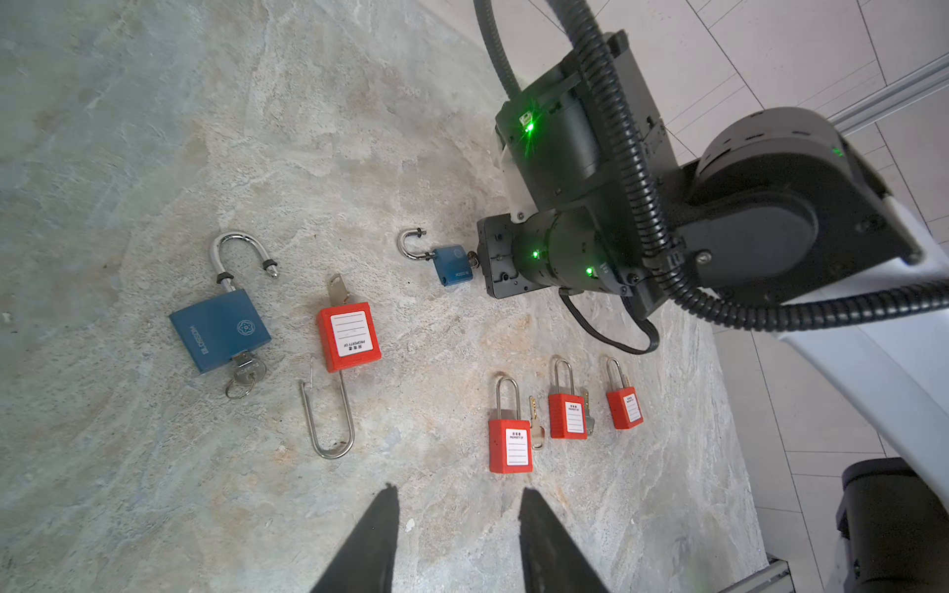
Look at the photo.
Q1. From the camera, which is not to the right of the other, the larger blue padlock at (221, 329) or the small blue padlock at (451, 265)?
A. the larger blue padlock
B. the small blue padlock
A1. A

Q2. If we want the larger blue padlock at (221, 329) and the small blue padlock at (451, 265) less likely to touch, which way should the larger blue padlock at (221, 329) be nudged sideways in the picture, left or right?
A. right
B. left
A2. B

